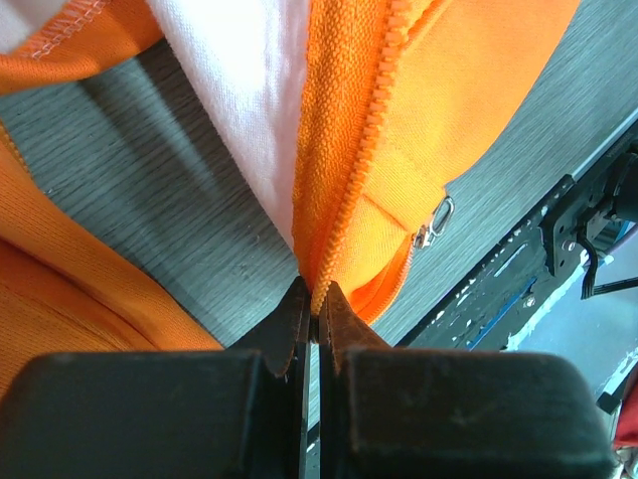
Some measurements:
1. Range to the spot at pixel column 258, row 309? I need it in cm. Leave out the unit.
17.5
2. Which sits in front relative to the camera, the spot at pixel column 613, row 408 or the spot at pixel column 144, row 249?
spot at pixel column 144, row 249
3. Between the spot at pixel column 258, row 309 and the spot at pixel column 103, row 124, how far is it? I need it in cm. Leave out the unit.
9.5
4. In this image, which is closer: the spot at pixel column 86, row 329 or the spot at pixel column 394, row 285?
spot at pixel column 86, row 329
